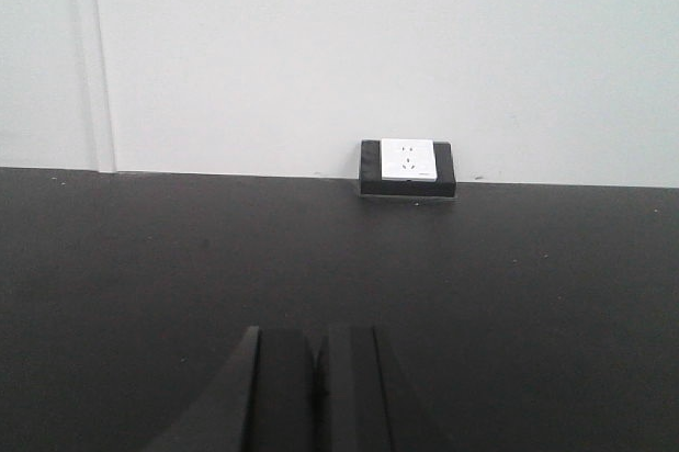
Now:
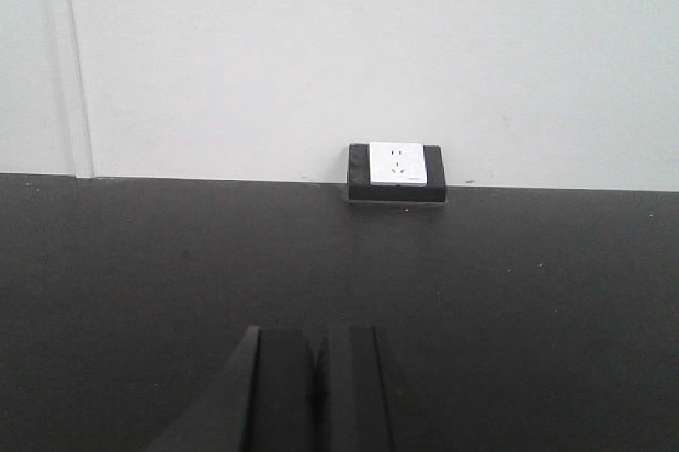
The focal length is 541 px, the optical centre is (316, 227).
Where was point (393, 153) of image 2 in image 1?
[404, 149]
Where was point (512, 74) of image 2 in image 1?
[521, 72]
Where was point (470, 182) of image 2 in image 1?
[478, 178]
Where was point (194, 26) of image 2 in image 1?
[213, 27]
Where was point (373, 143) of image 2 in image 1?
[384, 139]
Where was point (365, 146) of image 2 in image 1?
[377, 143]
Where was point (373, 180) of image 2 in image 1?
[384, 175]
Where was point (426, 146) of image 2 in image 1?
[436, 143]
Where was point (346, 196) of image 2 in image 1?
[358, 191]
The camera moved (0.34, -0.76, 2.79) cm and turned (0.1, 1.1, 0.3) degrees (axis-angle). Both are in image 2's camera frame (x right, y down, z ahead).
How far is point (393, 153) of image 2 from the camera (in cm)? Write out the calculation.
Same point in image 1: (404, 149)
Lens distortion: small
Without the rotation = (404, 149) rotated by (-0.1, -1.1, -0.3) degrees = (393, 150)
Disparity in y = 150 − 153 = -3 px, too small to triangulate
Depth ≈ 83.4 cm
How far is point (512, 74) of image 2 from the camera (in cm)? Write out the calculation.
Same point in image 1: (521, 72)
Lens distortion: small
Without the rotation = (521, 72) rotated by (-0.1, -1.1, -0.3) degrees = (508, 73)
Disparity in x = 508 − 512 = -4 px, too small to triangulate
Depth ≈ 81.9 cm
